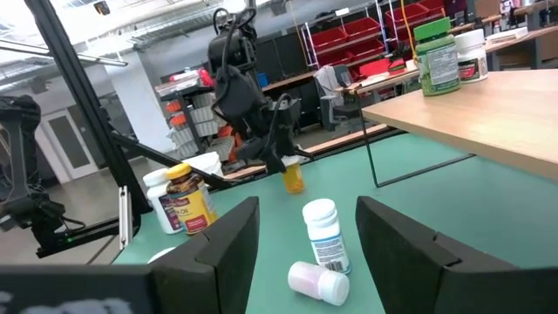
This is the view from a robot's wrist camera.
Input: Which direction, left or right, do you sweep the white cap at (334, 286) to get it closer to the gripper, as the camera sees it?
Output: left
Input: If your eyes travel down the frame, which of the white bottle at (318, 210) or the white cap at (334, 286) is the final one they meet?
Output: the white cap
